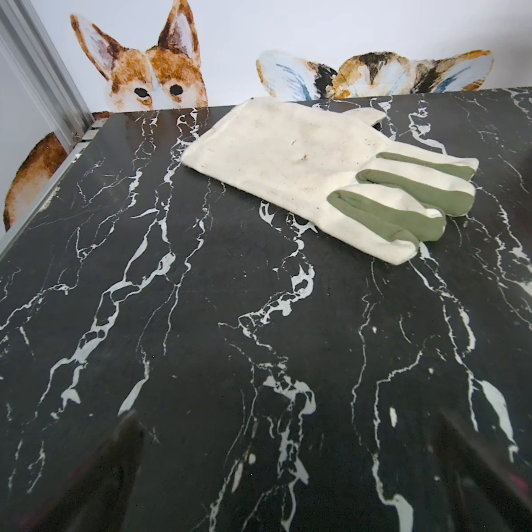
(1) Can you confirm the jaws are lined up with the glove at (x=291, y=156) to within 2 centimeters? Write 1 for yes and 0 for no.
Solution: 0
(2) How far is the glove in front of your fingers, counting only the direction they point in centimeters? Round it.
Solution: ~24 centimeters.
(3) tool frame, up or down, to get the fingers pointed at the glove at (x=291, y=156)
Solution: Up.
